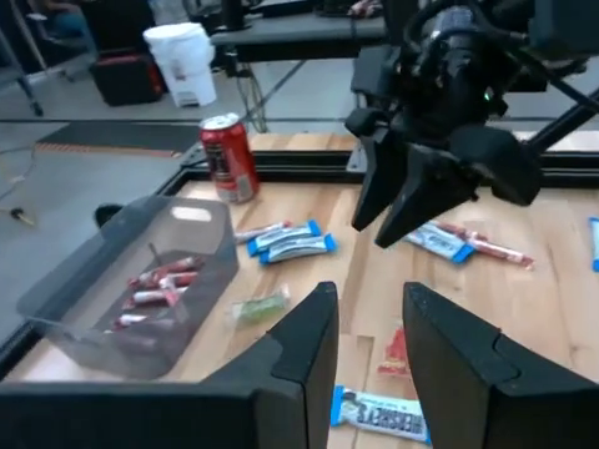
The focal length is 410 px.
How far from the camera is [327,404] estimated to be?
0.272 feet

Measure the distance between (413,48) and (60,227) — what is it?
2.528 m

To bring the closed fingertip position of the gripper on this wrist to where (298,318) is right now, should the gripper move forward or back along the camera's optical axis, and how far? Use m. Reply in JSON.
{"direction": "back", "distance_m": 0.027}

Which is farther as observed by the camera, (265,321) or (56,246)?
(56,246)

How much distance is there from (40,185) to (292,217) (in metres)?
2.850

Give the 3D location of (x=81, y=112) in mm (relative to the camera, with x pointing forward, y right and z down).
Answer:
(3960, -2026, -1045)

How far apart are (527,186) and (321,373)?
0.223 m

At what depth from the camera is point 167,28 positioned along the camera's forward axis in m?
3.406

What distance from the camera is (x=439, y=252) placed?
454 mm

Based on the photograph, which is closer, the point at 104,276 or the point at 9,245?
the point at 104,276

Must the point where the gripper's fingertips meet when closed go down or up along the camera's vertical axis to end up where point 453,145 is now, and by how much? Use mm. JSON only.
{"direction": "up", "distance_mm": 70}

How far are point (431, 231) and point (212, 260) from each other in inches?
10.09

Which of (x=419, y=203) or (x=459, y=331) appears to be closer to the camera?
(x=459, y=331)

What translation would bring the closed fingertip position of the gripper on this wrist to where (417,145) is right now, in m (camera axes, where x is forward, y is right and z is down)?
(0.187, 0.069, -0.079)

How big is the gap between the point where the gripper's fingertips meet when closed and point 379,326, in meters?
0.307

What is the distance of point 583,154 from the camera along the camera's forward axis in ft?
1.813

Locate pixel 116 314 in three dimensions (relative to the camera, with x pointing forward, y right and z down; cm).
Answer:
(46.5, -20.2, 10.1)

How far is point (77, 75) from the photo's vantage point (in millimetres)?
5015

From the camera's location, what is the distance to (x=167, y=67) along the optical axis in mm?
3454

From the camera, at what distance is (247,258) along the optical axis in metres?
0.516

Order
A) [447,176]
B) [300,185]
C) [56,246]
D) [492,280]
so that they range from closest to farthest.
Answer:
[447,176] < [492,280] < [300,185] < [56,246]

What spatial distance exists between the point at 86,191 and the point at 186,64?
4.563 ft

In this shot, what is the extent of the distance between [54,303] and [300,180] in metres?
0.365

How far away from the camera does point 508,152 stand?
22.8 cm

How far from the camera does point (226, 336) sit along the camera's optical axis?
423mm

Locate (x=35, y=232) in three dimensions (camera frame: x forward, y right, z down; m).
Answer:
(2.353, -1.452, 0.046)

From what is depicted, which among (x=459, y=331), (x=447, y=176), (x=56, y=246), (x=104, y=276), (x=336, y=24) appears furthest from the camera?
(x=56, y=246)
